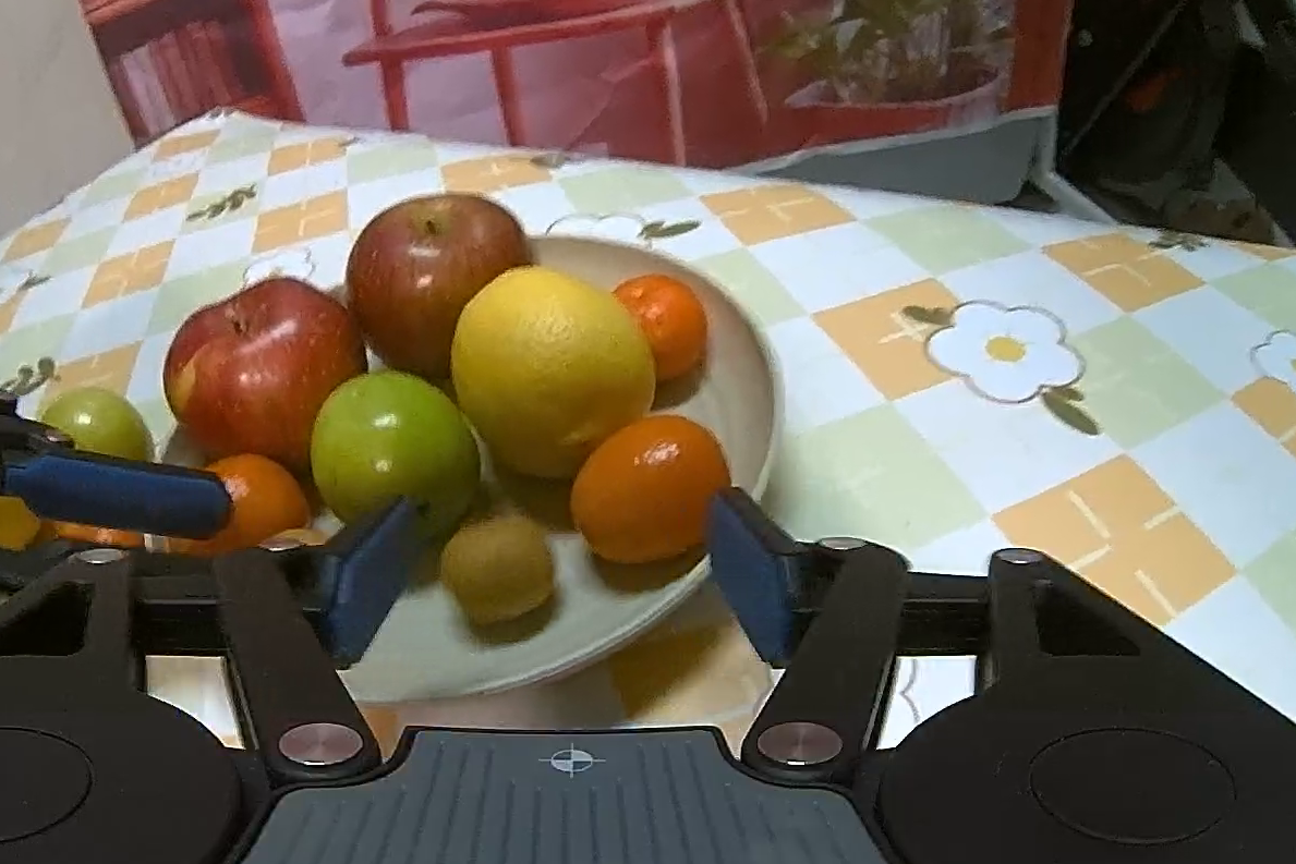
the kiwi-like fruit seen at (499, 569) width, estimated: 1.0 inches.
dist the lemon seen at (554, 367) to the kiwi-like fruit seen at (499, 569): 2.1 inches.
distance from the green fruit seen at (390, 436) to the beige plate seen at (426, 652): 2.2 inches.
